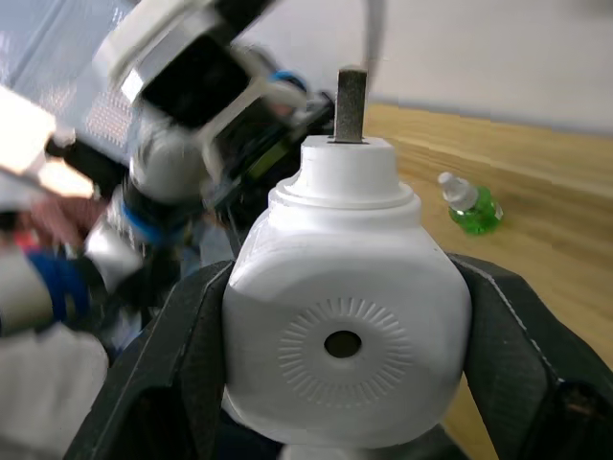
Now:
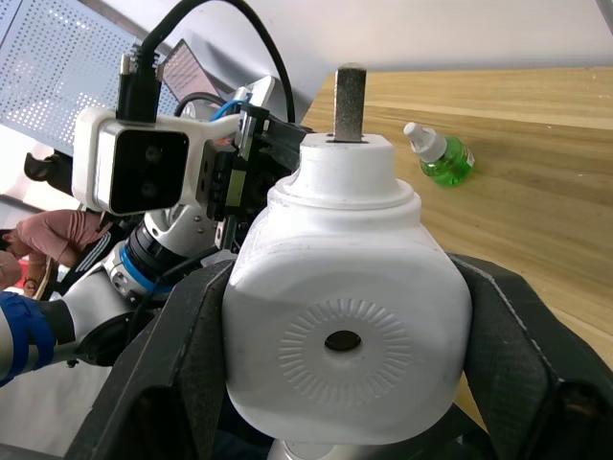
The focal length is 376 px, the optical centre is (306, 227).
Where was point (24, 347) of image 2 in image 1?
moved
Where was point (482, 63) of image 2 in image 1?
[517, 119]
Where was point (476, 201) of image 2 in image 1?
[500, 253]
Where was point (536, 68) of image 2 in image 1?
[571, 132]
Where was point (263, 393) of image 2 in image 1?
moved
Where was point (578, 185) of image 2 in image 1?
[602, 254]
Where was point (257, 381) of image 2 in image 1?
moved
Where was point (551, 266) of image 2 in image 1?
hidden
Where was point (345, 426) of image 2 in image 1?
moved
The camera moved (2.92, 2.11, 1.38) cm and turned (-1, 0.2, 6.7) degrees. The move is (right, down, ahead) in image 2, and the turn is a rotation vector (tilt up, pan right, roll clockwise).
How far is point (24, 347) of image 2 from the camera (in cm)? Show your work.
Same point in image 1: it moved, so can't triangulate
Estimated depth ≈ 27.5 cm
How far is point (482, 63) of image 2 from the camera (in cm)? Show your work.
Same point in image 1: (517, 119)
Lens distortion: small
With the camera's turn undone = (517, 119) rotated by (1, -0.2, -6.7) degrees = (502, 88)
Shift in y = 88 - 63 = 25 px
Pixels from centre = 88 - 227 = -139 px
Depth = (focal length · move down - pixels from centre · move ahead) / shift = (376 · 2.11 - (-139) · 1.38) / 25 = (793.36 - (-191.82)) / 25 = 985.18 / 25 = 39.4 cm
